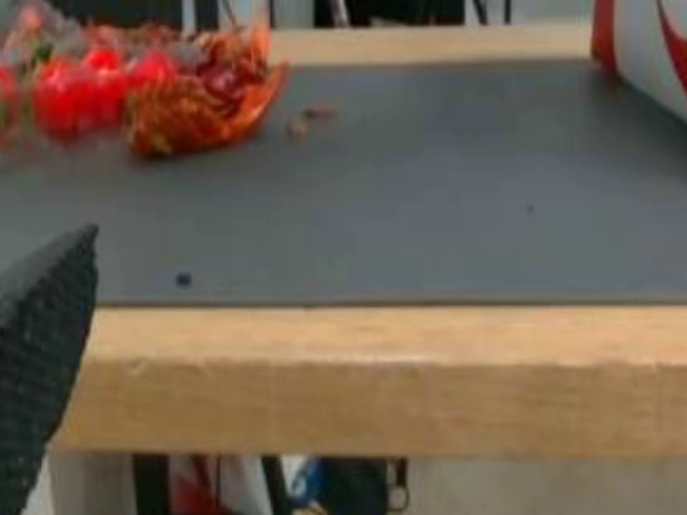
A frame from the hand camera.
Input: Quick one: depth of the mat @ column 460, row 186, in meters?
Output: 0.320 metres.
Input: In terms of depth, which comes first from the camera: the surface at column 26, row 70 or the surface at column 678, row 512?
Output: The surface at column 26, row 70.
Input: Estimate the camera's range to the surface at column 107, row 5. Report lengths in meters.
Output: 0.752 metres.
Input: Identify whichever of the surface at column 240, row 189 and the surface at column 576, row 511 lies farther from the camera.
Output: The surface at column 576, row 511.
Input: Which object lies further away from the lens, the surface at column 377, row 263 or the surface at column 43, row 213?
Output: The surface at column 43, row 213.
